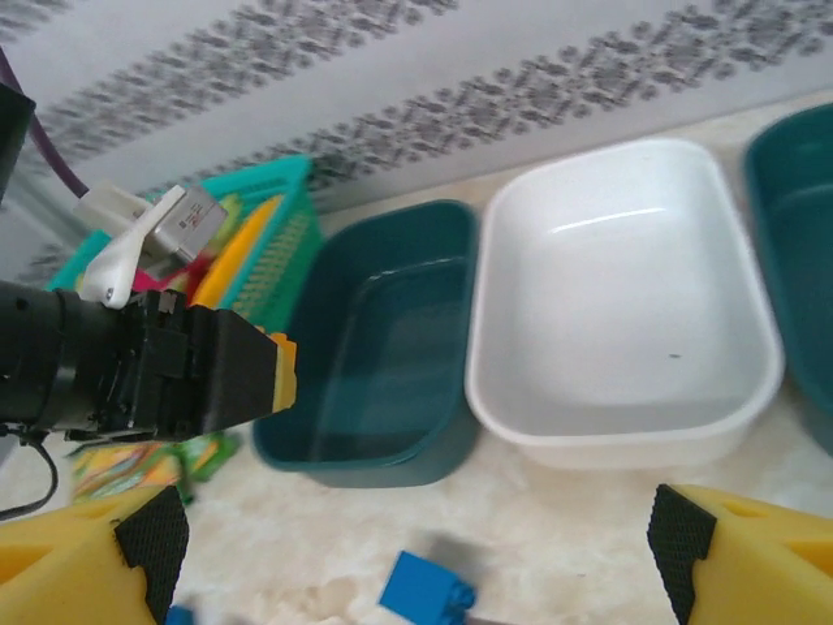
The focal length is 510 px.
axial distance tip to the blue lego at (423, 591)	11.9cm
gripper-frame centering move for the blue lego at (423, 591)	right by 0.4cm / down by 18.6cm
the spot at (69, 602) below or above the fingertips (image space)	below
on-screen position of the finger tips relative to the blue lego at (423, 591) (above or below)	above
